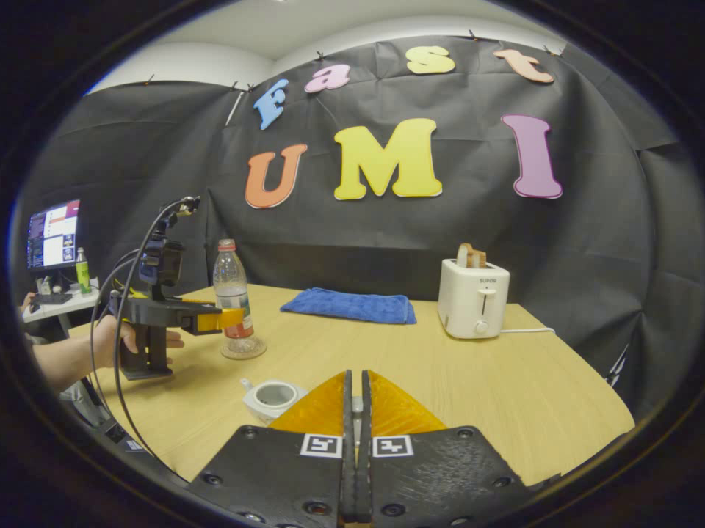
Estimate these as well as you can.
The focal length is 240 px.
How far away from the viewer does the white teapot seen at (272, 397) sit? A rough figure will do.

21 centimetres from the camera.

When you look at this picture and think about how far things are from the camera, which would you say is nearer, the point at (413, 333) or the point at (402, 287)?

The point at (413, 333) sits closer.

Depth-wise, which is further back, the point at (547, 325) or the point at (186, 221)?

I think the point at (186, 221).

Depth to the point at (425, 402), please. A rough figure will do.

Approximately 26 centimetres.

